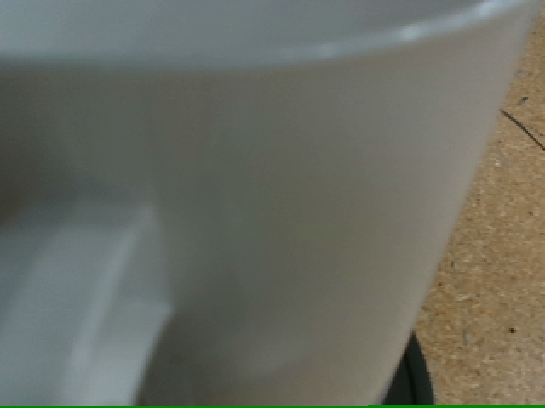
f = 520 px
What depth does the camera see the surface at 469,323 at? Its depth is about 17.8 centimetres.
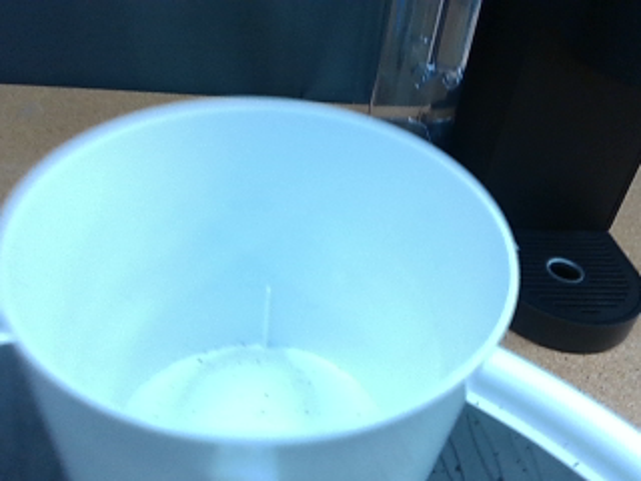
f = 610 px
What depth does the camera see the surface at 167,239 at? Its depth is about 12.4 centimetres.
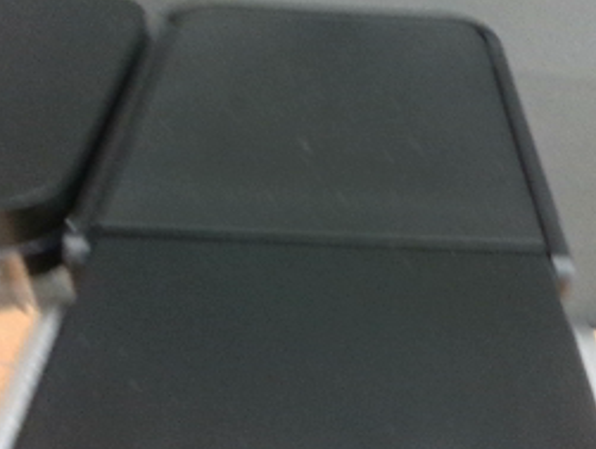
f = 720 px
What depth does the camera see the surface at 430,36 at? Its depth is about 25.5 centimetres.
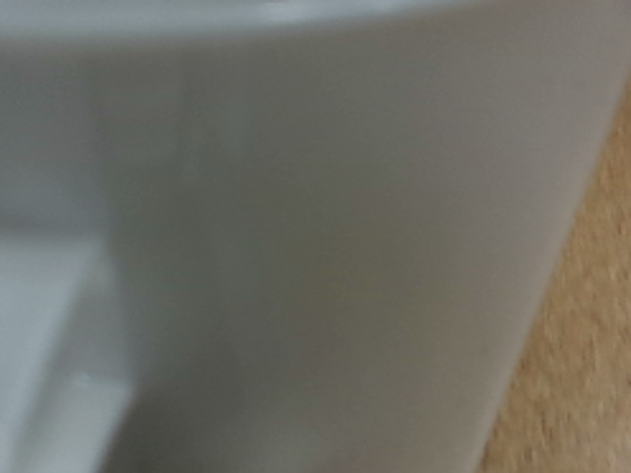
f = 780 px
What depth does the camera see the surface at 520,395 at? Its depth is about 21.0 centimetres.
